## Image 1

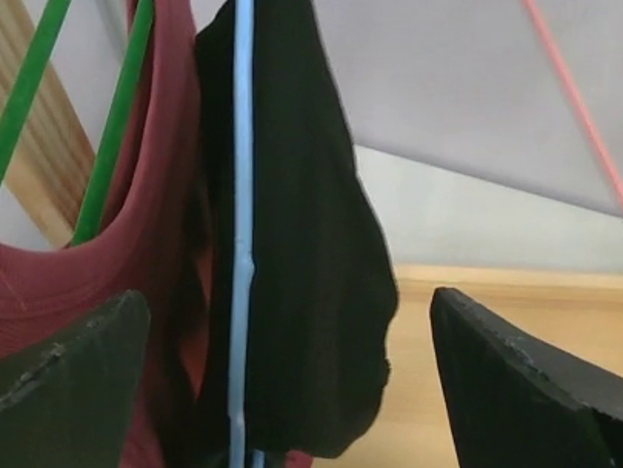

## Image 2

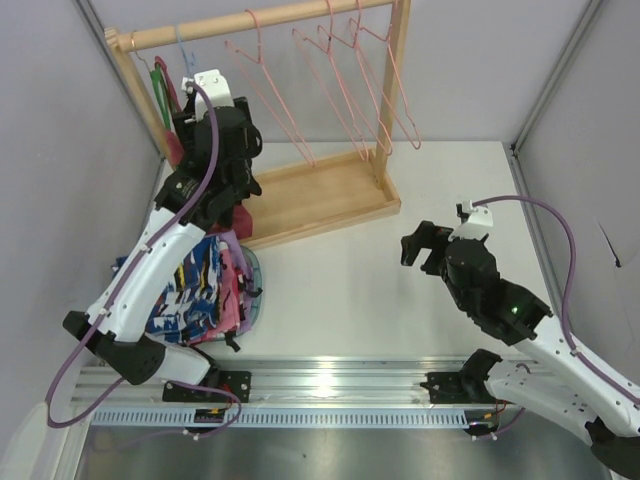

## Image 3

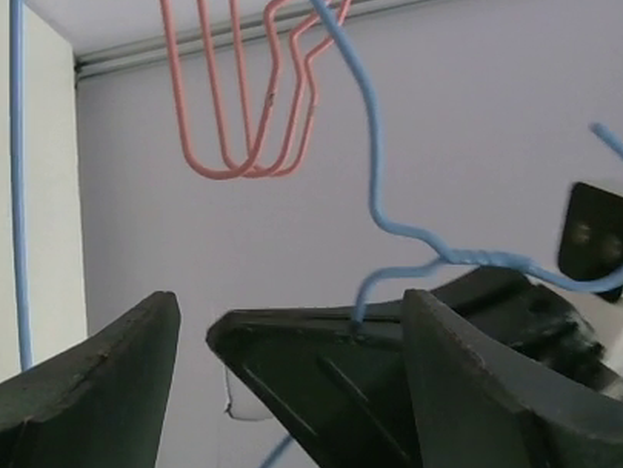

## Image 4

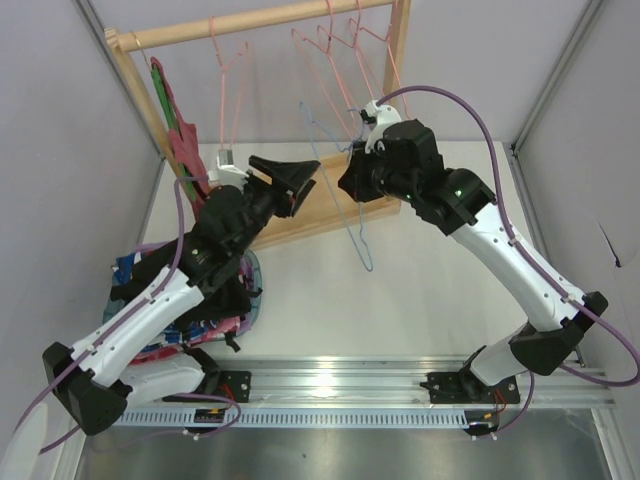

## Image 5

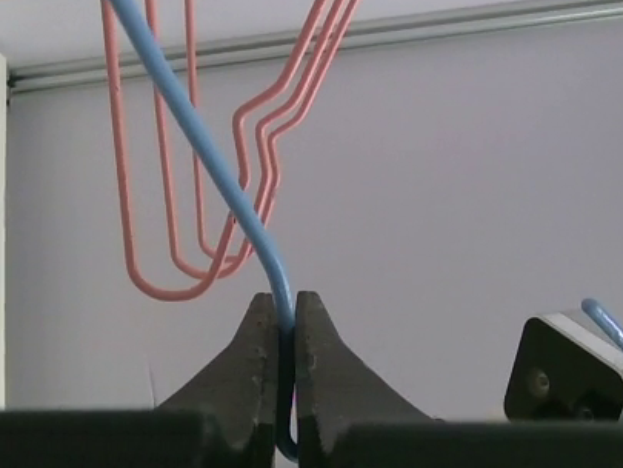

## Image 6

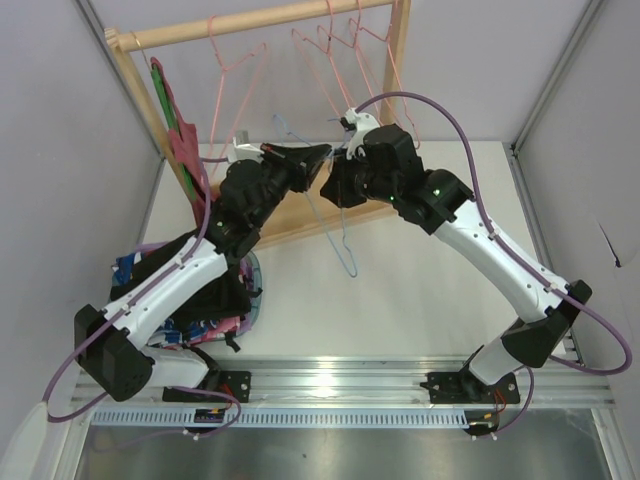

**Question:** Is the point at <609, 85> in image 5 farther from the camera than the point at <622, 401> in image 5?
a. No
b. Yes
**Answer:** b

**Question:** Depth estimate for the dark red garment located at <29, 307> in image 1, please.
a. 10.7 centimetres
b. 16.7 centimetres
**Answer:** b

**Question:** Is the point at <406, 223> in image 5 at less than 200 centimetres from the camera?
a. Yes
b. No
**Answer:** a

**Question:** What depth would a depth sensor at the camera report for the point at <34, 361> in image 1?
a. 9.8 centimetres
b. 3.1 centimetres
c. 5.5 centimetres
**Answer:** a

